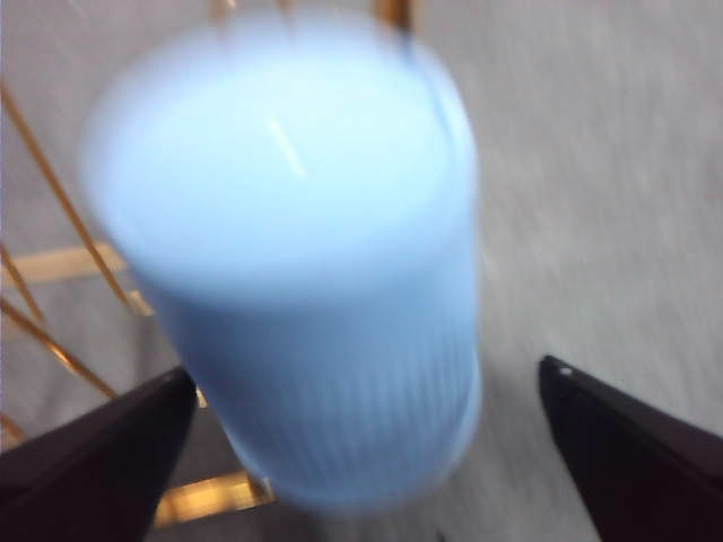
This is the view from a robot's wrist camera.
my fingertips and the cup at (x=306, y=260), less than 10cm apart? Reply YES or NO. YES
